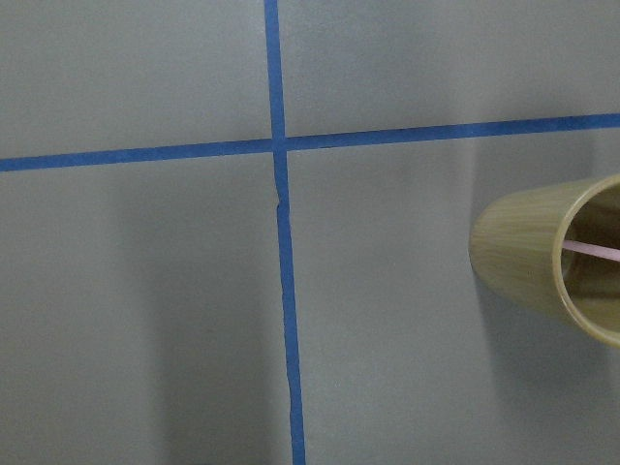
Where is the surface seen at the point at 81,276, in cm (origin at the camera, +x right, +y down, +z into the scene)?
(-17.7, 3.5, 34.5)

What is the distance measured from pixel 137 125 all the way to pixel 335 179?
155mm

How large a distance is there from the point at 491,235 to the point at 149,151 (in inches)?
9.90

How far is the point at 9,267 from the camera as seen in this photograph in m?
0.35

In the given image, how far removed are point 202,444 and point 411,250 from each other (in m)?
0.22

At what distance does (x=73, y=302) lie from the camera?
0.35 metres

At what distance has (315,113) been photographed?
332mm

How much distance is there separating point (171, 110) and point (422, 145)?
0.19 meters

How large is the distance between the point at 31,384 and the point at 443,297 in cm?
32.6

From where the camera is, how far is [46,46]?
0.34 m

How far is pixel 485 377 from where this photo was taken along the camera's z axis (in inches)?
13.18

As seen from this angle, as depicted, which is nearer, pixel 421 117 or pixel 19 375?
pixel 421 117

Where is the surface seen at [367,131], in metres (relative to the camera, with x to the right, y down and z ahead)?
(0.042, -0.074, 0.331)

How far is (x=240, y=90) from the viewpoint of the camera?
33.4 cm

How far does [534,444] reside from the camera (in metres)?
0.34

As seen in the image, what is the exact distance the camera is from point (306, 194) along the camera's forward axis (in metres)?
0.34

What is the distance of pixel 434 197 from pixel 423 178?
1.6 centimetres

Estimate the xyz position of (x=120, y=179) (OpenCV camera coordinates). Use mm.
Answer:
(-145, -39, 341)

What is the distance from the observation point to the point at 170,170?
1.113 ft
